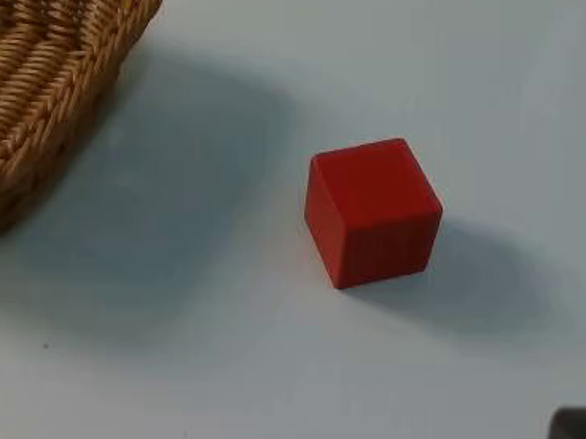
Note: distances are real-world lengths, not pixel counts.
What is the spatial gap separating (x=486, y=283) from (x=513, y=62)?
0.176 meters

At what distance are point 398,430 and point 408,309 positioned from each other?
6.7 cm

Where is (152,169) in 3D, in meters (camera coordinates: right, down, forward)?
(-0.078, -0.028, 0.531)

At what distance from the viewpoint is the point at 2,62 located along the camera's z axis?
0.560m

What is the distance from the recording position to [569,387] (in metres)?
0.458

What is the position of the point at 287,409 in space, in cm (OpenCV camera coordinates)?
(-0.3, 8.6, 44.0)

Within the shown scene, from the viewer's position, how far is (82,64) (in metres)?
0.495

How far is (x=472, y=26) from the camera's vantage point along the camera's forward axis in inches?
24.77

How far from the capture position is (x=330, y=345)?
46.4cm

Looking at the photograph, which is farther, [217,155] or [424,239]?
[217,155]

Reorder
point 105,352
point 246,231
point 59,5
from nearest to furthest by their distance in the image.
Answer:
point 105,352 → point 246,231 → point 59,5

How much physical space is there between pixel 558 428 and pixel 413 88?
48.3 centimetres

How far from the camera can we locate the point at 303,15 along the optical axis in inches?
24.72

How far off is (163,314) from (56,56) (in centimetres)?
19.0

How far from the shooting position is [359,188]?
462mm

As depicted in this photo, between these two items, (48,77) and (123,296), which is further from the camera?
(48,77)

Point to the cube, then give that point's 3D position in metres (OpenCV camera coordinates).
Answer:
[373, 212], at (0.037, -0.003, 0.453)

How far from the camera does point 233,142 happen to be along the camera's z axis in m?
0.548
